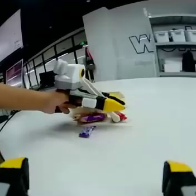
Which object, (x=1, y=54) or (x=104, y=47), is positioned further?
(x=104, y=47)

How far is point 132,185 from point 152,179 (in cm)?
2.8

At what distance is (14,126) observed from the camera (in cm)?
39.1

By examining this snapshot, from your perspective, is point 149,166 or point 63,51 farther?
point 63,51

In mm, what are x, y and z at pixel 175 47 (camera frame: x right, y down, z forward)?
(1632, -1094, 1911)

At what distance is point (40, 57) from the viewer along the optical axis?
4.464 m

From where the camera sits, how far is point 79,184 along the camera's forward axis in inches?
4.99

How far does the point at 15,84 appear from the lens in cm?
78.1

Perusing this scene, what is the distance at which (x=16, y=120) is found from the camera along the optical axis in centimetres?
46.9

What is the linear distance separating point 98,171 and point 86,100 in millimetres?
157

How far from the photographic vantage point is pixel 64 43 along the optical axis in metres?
3.751

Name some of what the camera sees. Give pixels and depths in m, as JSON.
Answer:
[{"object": "purple candy", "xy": [87, 130], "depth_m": 0.269}]

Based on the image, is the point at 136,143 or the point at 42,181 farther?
the point at 136,143

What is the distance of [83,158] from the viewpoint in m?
0.184

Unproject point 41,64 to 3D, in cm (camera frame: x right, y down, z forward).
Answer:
(-241.9, -149.7, 452.5)

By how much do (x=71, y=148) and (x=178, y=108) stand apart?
32.7cm

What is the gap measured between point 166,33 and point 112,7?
1552 millimetres

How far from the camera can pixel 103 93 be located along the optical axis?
0.328 meters
